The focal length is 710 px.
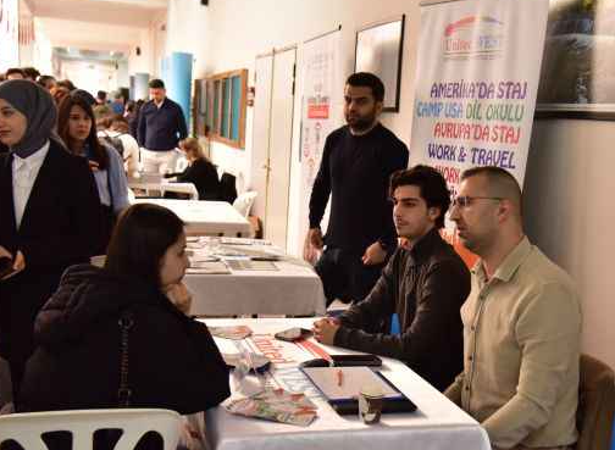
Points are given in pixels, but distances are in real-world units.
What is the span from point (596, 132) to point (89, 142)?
234 cm

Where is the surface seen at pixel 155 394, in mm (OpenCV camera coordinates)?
(-331, 369, 1537)

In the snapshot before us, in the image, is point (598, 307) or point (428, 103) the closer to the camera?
point (598, 307)

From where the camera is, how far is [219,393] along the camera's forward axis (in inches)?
63.2

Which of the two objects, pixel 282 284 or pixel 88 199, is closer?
pixel 88 199

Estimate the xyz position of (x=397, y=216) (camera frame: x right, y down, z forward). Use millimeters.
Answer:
(309, -29, 2438)

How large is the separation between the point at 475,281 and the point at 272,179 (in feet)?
16.1

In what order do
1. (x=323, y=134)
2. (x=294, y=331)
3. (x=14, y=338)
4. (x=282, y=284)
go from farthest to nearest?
(x=323, y=134) → (x=282, y=284) → (x=14, y=338) → (x=294, y=331)

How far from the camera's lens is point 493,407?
2000 mm

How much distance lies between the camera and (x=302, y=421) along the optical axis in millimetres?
1578

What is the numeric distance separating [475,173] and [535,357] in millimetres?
565

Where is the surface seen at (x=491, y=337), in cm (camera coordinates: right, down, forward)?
(52, 32, 201)

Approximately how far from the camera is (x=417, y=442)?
1.61m

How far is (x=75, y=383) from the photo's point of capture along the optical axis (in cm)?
149

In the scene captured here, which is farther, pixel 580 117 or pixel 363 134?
pixel 363 134

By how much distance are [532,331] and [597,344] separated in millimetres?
697

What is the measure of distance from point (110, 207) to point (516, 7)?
2.18 metres

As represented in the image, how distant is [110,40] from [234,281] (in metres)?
25.9

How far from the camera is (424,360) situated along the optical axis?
219 centimetres

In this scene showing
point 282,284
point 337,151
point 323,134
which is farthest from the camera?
point 323,134

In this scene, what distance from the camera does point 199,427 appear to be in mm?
1808

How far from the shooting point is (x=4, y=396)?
3.04 meters

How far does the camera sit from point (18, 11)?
51.9ft
